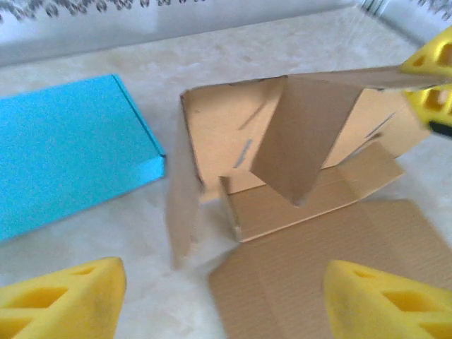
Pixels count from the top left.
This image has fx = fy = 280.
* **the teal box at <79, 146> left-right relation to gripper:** Left
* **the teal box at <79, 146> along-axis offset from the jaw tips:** 6 in
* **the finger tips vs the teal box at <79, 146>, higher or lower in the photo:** Lower
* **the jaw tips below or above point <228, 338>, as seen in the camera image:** Above
